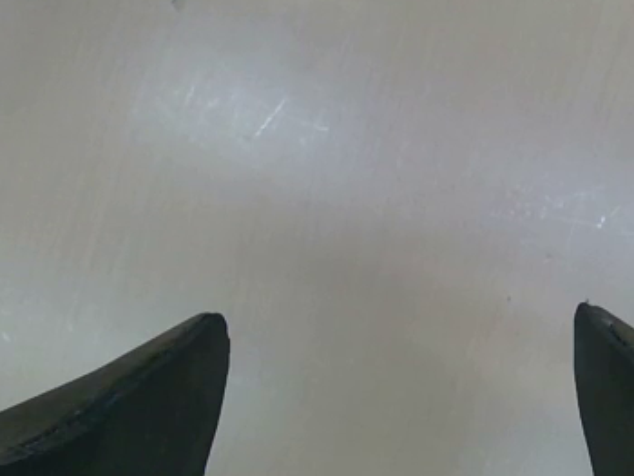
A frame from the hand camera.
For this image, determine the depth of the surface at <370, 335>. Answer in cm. 28.4
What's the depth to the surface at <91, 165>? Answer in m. 0.307
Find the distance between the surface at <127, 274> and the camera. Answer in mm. 304
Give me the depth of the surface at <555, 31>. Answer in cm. 27.0
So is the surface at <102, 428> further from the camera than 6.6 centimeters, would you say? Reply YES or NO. YES.
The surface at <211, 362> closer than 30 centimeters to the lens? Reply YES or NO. YES.
